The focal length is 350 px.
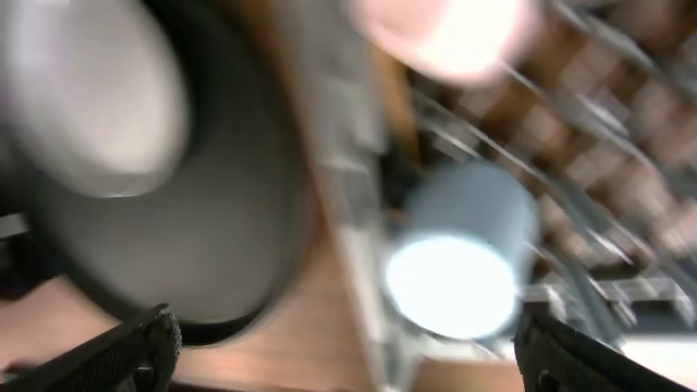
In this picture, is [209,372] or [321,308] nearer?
[321,308]

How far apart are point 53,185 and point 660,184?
1.769 ft

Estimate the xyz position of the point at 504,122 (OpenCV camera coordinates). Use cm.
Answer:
(10.2, -4.6, 22.5)

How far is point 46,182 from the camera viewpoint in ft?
1.28

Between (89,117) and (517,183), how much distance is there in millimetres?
381

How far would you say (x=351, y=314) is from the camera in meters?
0.32

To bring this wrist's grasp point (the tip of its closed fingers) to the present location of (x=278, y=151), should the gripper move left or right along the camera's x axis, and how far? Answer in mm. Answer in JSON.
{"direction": "left", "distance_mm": 54}

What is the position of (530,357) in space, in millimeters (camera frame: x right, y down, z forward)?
(46, 40, 87)

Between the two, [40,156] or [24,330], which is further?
[24,330]

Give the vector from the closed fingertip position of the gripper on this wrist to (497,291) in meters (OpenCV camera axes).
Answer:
(0.066, 0.007, 0.057)

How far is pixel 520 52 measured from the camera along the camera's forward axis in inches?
8.17

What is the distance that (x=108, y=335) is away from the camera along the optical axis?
7.2 cm

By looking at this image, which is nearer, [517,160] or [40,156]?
[517,160]

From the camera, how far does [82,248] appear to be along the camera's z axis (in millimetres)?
406

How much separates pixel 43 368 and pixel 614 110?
0.26 meters

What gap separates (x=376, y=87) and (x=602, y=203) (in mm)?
159

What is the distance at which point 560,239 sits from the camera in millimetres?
232

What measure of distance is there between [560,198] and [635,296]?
0.276ft

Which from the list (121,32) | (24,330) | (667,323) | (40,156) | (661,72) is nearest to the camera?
(661,72)

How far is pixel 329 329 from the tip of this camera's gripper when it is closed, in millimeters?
251

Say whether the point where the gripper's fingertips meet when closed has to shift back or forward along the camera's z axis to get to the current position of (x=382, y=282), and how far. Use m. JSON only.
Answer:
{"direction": "forward", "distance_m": 0.086}

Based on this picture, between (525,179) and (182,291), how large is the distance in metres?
0.34

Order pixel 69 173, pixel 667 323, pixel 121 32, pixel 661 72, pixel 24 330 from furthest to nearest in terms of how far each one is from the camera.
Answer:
1. pixel 24 330
2. pixel 69 173
3. pixel 121 32
4. pixel 667 323
5. pixel 661 72

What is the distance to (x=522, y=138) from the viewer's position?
0.22 meters

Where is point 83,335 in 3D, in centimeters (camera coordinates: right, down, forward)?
(-34.9, 18.8, 46.6)

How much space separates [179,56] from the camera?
28.6 centimetres

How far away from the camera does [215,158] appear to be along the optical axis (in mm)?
308
